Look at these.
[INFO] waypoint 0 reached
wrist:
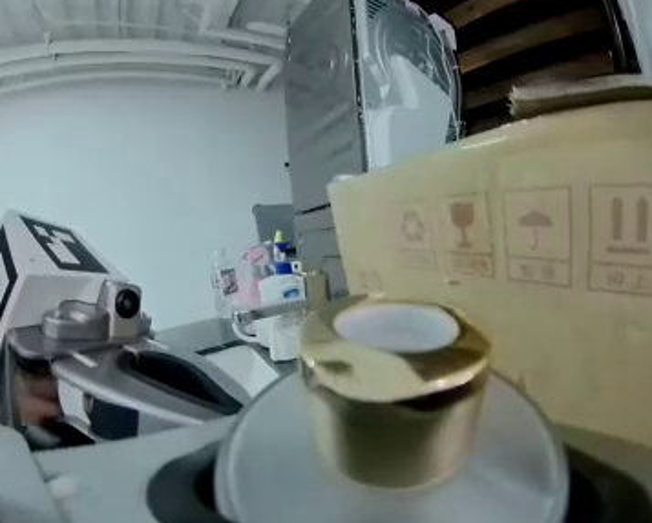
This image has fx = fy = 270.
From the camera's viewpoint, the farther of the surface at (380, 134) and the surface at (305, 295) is the surface at (380, 134).
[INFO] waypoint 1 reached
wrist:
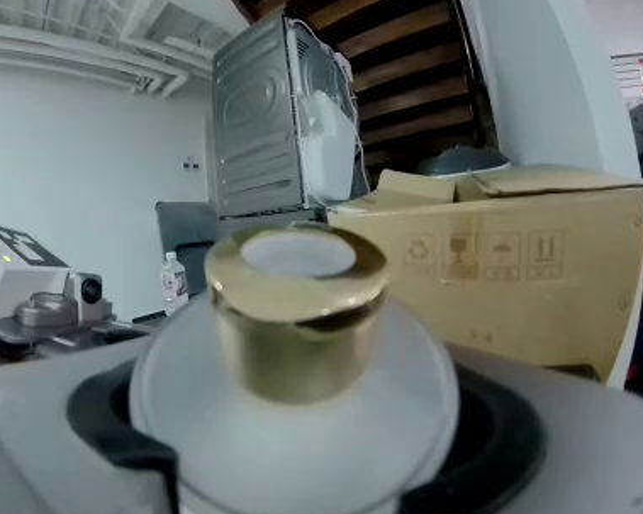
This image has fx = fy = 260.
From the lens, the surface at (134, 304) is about 1.935 metres away.
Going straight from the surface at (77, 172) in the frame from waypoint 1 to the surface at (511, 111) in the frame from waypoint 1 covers 3.103 metres.
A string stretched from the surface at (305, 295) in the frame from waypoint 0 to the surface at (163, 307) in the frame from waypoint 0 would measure 2.164 metres.
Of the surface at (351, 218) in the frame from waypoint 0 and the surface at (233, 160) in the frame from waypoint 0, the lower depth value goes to the surface at (351, 218) in the frame from waypoint 0.
